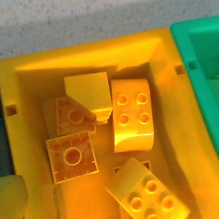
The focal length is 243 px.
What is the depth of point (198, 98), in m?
0.164
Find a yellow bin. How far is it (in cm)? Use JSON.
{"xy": [86, 55], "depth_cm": 16.9}
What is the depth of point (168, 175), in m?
0.218
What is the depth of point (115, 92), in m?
0.192
